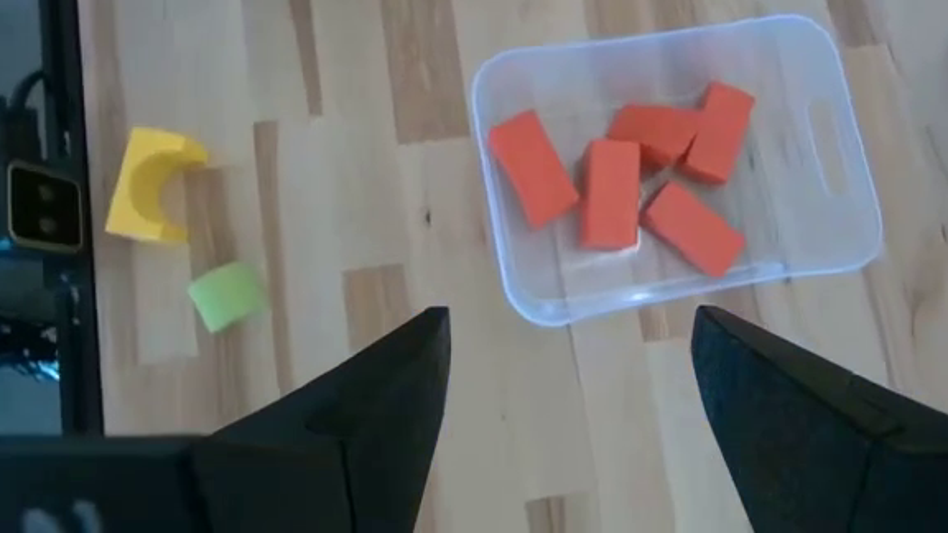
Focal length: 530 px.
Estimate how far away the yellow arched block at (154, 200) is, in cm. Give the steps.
Actual size: about 6.2 cm
Edge pixels: (144, 240), (172, 131)
Size in pixels = sqrt((172 - 144)^2 + (240 - 131)^2) = 113 px
Distance = focal length * actual size / size in pixels = 530 * 6.2 / 113 = 29.1 cm
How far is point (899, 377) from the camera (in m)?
0.343
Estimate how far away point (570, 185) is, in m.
0.310
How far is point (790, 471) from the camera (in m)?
0.074
